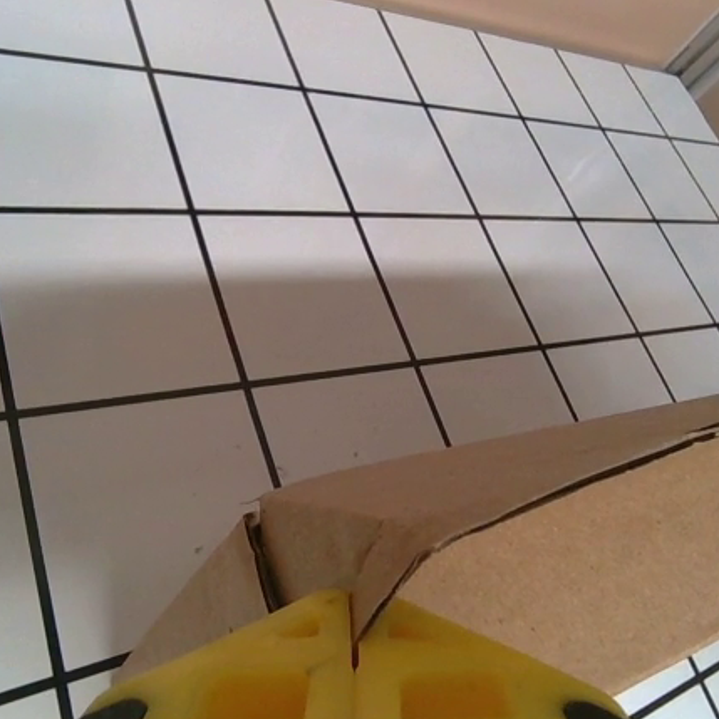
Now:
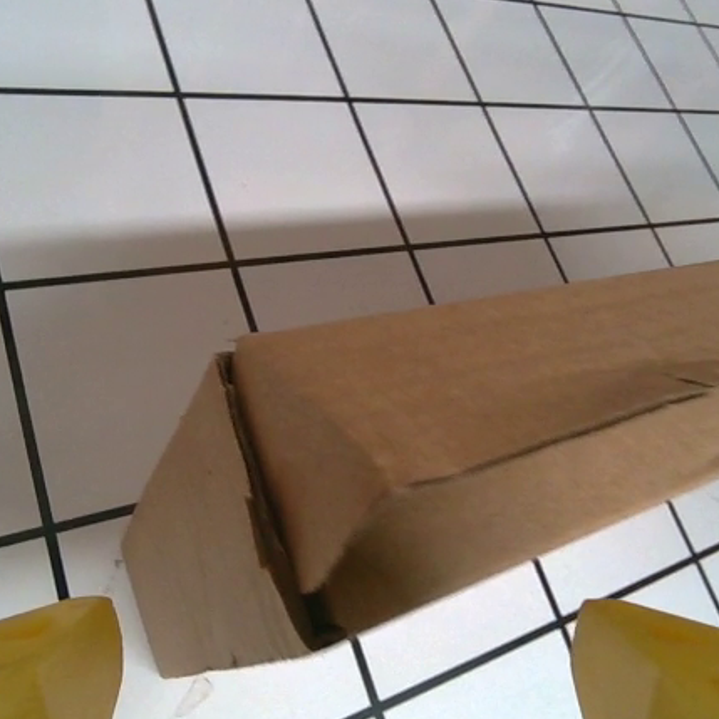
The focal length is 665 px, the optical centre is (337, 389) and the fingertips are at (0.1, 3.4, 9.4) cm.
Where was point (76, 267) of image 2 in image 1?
[91, 390]
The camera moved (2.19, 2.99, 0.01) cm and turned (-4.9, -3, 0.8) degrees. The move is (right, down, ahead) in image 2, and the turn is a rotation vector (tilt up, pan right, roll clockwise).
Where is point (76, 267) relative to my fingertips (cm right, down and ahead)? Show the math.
Match in image 1: (91, 390)
Lens distortion: small
Without the rotation = (91, 390) rotated by (4.9, 3, -0.8) degrees = (129, 337)
Disparity in y = 337 − 267 = 70 px
Pixels from centre = 337 − 389 = -52 px
Depth = (focal length × move down − pixels from centre × move ahead) / disparity = (665 × 2.99 − (-52) × 0.01) / 70 = (1988.35 − (-0.52)) / 70 = 1988.87 / 70 = 28.4 cm
Right of the camera = (x − centre x) × depth / focal length = (76 − 337) × 28.4 / 665 = -11.1 cm
Down from the camera = (y − centre y) × depth / focal length = (267 − 389) × 28.4 / 665 = -5.2 cm
From the fingertips = (right, down, depth) − fingertips = (-11.1, -5.2, 28.4) − (0.1, 3.4, 9.4) = (-11.2, -8.6, 19.0) cm
Between the fingers? no
